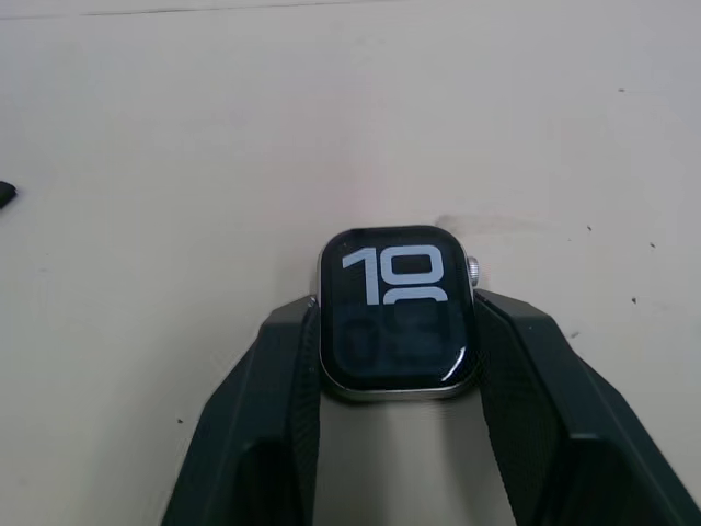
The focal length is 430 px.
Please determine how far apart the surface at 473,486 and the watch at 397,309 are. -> Approximately 3.9 cm.
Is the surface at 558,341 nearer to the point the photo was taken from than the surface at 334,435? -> Yes.
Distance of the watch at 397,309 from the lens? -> Approximately 9.4 cm.
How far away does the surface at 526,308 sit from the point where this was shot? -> Approximately 8.3 cm.
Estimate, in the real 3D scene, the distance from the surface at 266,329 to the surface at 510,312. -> Approximately 4.4 cm.
